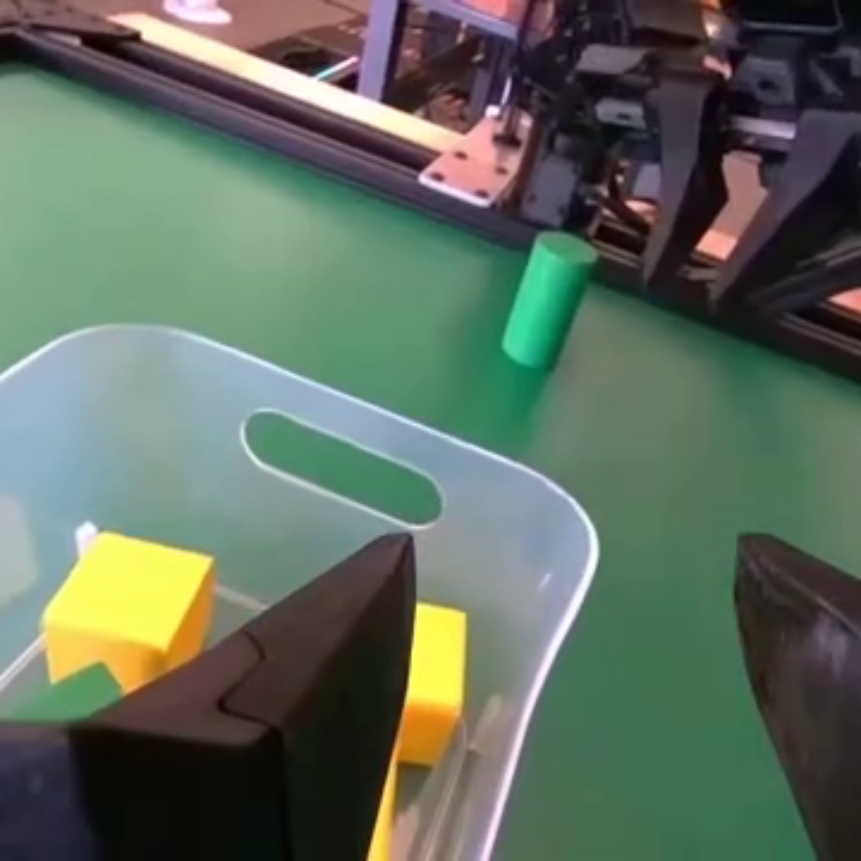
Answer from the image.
Please state the horizontal and vertical adjustment that aligns the gripper's axis with the green block near [89, 689].
Answer: left 10.1 cm, then down 5.2 cm
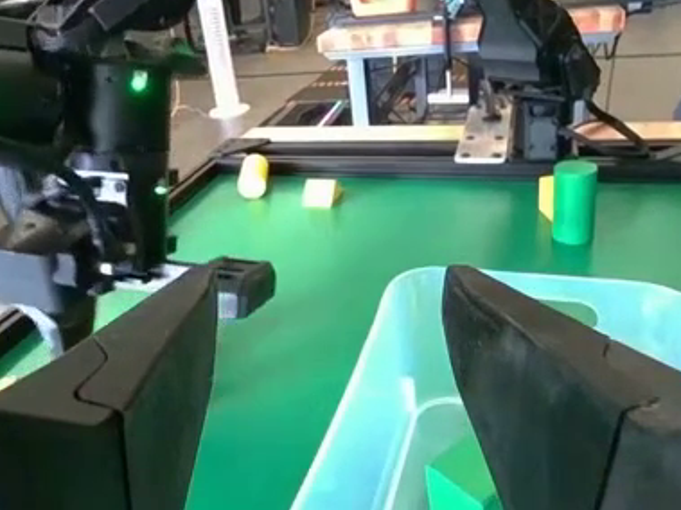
Please state the horizontal and vertical adjustment that aligns the gripper's axis with the green block near [457, 478].
Answer: right 6.1 cm, then down 13.8 cm
